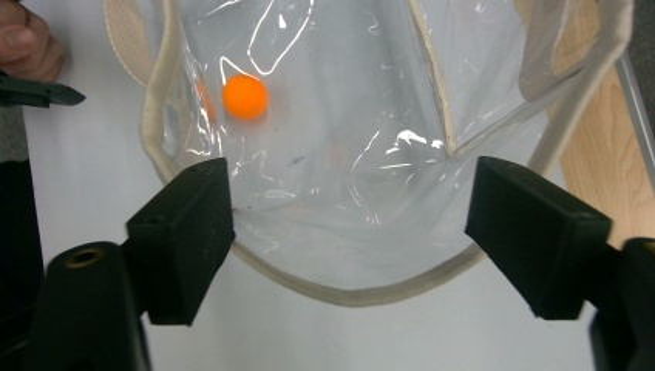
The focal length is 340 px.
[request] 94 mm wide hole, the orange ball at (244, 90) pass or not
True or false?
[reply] true
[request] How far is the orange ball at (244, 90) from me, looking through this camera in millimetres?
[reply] Looks like 289 mm.
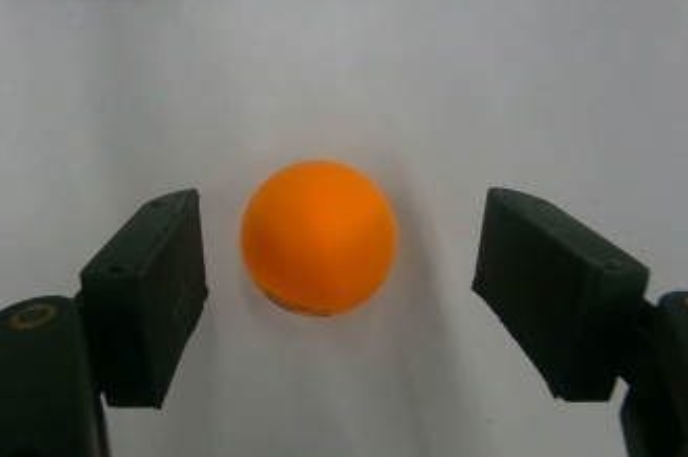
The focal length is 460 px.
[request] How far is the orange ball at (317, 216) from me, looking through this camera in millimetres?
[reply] Looks like 103 mm.
